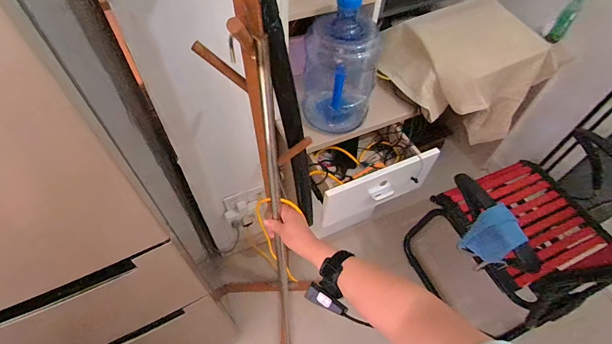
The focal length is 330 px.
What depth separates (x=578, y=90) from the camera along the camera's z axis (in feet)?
3.98

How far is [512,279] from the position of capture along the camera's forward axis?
1.03m

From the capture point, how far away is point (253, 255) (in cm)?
145.9

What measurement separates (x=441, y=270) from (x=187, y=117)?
1.19 m

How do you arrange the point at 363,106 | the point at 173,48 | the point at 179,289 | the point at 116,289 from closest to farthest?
the point at 173,48 < the point at 363,106 < the point at 116,289 < the point at 179,289

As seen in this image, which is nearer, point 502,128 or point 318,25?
point 318,25

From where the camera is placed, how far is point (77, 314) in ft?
3.28

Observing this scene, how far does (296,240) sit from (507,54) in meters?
0.80

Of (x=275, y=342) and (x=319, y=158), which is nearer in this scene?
(x=319, y=158)

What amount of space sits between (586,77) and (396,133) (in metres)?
0.83

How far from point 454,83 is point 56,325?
1.32 m

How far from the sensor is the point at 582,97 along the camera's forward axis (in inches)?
47.86

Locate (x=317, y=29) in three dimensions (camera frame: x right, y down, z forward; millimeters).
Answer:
(27, -340, 792)

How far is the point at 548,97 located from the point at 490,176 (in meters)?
0.37

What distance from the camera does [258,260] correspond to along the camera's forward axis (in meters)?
1.47

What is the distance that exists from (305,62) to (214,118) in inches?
11.13

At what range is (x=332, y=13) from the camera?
29.92 inches

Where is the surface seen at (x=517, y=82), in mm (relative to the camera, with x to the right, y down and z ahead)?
(642, -271, 1006)

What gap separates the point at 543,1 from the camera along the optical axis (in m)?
1.26

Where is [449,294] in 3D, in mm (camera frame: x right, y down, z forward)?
(609, 517, 1403)

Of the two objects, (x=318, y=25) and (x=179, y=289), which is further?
(x=179, y=289)

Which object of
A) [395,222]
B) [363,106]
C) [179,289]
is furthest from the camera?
[395,222]

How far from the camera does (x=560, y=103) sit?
1294 mm
